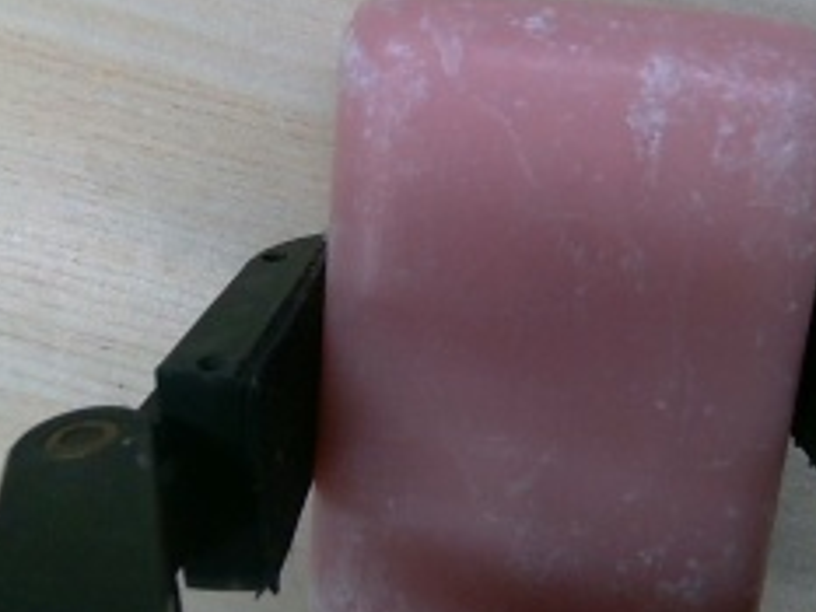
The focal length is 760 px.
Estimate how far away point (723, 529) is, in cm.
7.5
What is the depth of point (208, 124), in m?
0.108
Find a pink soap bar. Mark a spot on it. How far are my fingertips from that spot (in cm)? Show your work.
Where the fingertips would meet: at (549, 285), depth ≈ 11.2 cm
Pink soap bar: at (586, 145), depth ≈ 7.0 cm
Ahead = object depth − fingertip depth = 7.0 − 11.2 = -4.2 cm
Right of the fingertips ≈ 0.0 cm
Down from the fingertips ≈ -1.5 cm
Distance = √(ahead² + right² + down²) = √((-4.2)² + 0.0² + (-1.5)²) = 4.5 cm
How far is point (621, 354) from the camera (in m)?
0.073
